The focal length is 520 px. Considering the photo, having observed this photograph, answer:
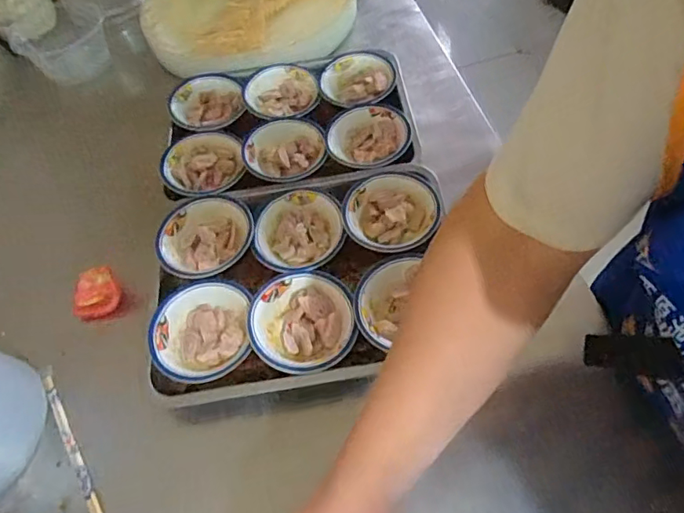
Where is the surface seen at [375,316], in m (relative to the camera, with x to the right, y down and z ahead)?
(0.041, 0.071, 0.636)

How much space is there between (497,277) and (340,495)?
0.193 meters

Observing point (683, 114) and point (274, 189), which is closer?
point (683, 114)

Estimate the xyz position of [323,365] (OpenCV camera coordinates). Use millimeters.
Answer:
(-20, 120, 588)

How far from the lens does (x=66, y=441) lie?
0.610 metres

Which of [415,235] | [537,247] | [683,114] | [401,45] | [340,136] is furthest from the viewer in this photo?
[401,45]

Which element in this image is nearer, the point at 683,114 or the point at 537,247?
the point at 683,114

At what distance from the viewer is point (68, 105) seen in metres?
0.962

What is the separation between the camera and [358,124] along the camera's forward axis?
785mm

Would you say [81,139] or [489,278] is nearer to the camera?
[489,278]

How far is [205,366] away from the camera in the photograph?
618 mm

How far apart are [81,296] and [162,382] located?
0.573ft

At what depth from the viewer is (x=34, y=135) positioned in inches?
37.14

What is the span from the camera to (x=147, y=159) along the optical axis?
108.5cm

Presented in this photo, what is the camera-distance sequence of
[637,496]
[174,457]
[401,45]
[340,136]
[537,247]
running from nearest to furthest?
[537,247], [637,496], [174,457], [340,136], [401,45]

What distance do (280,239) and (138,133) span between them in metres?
0.543

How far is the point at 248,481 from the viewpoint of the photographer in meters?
0.566

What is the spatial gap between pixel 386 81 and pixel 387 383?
0.589m

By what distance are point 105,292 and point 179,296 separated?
10.5 centimetres

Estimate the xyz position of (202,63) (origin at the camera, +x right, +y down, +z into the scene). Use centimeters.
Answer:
(-23.5, -32.7, 86.7)

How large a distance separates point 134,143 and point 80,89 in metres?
0.140

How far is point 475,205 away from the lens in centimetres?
36.1

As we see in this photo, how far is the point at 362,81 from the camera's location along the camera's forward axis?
0.840 meters
